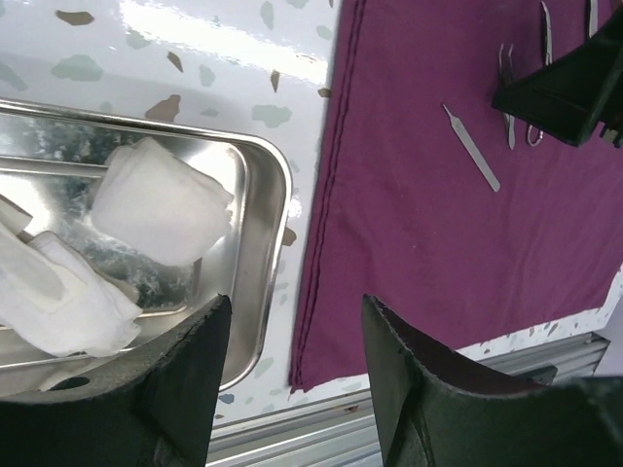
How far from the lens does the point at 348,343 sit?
341mm

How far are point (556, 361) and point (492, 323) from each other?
0.903ft

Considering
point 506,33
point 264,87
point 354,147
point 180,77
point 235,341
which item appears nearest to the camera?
point 180,77

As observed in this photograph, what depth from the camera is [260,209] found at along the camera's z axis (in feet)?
0.77

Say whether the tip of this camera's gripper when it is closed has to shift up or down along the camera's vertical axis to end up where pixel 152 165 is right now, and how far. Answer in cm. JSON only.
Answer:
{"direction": "up", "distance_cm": 6.1}

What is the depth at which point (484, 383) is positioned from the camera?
66mm

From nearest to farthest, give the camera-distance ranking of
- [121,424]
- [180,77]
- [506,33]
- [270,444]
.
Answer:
[121,424], [180,77], [506,33], [270,444]

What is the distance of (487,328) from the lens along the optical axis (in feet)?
1.52

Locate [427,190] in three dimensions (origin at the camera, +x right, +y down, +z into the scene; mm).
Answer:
(93, -39, 321)

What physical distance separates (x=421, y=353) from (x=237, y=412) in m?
0.27

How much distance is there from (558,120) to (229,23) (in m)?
0.23

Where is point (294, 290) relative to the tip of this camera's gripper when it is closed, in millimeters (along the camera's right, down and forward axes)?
(-10, 17, 144)

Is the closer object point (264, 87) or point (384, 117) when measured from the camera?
point (264, 87)

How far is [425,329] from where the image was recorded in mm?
396

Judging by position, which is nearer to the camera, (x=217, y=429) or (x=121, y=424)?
(x=121, y=424)

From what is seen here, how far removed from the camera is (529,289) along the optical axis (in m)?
0.48

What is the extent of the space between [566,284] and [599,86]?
0.38 metres

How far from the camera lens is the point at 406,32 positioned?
253 mm

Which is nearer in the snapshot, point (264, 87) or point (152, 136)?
point (152, 136)

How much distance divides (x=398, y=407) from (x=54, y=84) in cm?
19.9

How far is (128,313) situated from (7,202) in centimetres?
8.2

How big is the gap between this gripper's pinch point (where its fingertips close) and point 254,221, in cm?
10.5

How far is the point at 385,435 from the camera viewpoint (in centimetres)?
10.4

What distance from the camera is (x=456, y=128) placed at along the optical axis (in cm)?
31.2

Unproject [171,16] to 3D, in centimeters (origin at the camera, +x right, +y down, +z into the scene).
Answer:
(-7.3, -11.0, 18.8)

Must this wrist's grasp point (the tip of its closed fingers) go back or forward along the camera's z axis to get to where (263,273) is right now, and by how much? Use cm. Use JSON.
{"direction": "forward", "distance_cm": 7.9}

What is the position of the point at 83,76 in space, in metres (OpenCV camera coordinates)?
(-0.112, -0.076, 0.179)
